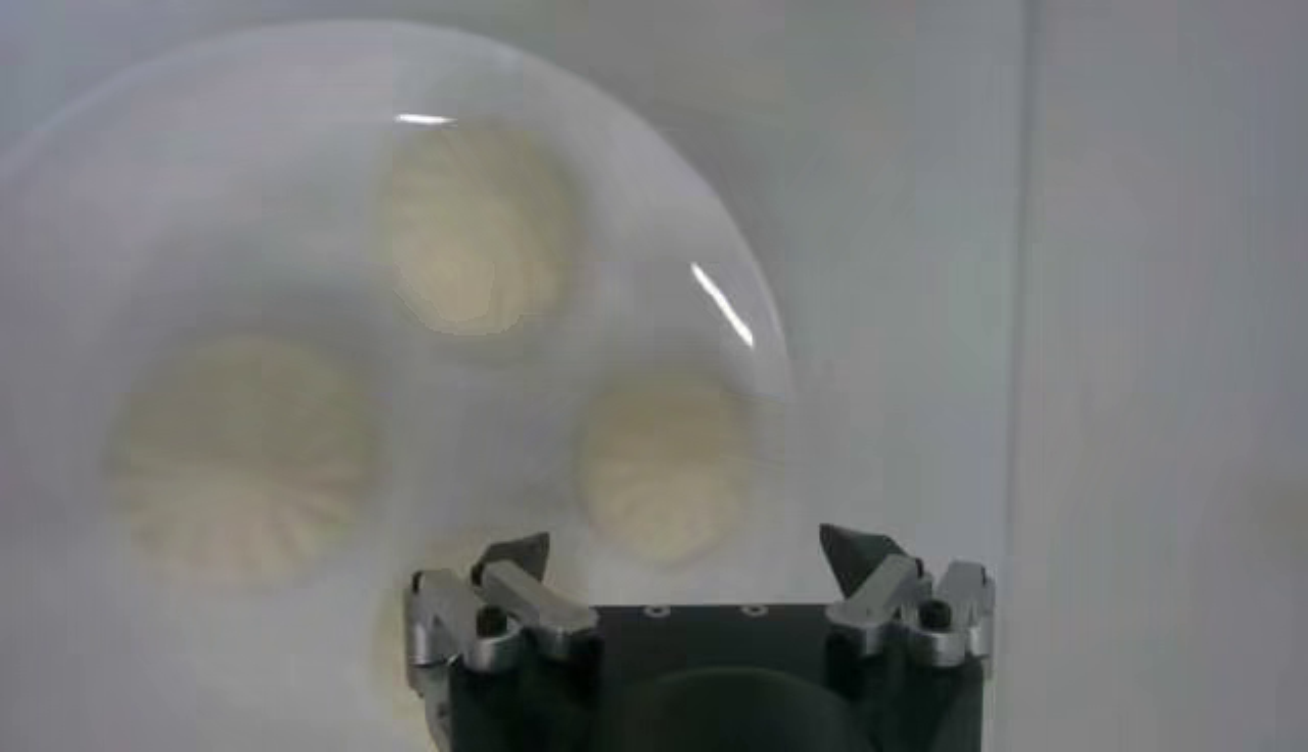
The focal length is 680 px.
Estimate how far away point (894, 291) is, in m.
0.381
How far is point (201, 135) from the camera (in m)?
0.221
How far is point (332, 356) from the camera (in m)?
0.250
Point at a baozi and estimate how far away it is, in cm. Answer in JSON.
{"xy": [663, 468], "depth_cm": 30.5}
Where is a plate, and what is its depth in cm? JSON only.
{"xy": [225, 207], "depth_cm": 23.1}
